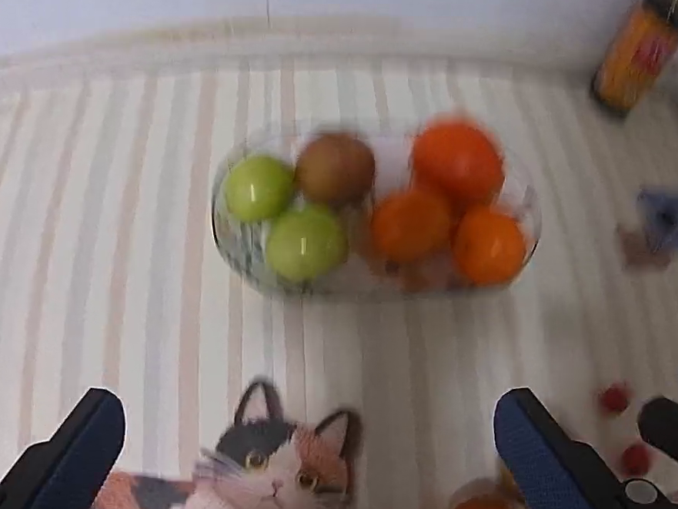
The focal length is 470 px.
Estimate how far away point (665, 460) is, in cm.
31.1
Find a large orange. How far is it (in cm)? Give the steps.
Position in the image: (489, 242)
Endpoints: (490, 206), (490, 284)
Span in pixels = 284 - 206 = 78 px
Actual span ≈ 5.7 cm
Distance from the camera = focal length × actual span / span in pixels = 470 × 5.7 / 78 = 34.3 cm
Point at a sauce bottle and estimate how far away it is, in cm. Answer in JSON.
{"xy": [656, 29], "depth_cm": 33.8}
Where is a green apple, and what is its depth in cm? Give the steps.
Position in the image: (305, 245)
Endpoints: (265, 259), (343, 229)
Span in pixels = √((343 - 265)² + (259 - 229)²) = 84 px
Actual span ≈ 5.9 cm
Distance from the camera = focal length × actual span / span in pixels = 470 × 5.9 / 84 = 33.0 cm
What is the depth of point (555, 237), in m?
0.397
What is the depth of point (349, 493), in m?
0.309
